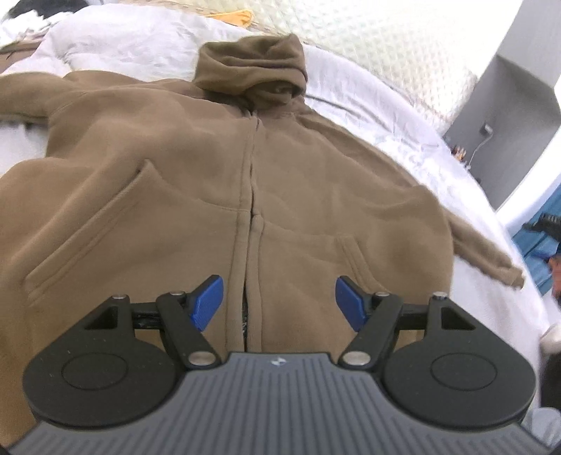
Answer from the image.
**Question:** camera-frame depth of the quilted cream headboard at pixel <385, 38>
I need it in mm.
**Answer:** 935 mm

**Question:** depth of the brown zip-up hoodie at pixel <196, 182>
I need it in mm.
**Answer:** 248 mm

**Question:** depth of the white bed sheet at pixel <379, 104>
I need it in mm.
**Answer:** 828 mm

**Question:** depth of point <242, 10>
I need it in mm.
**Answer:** 785 mm

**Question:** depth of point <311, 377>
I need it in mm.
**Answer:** 54 mm

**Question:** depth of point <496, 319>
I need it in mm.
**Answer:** 397 mm

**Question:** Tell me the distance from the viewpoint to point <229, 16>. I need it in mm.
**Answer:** 765 mm

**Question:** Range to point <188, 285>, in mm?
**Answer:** 196 mm

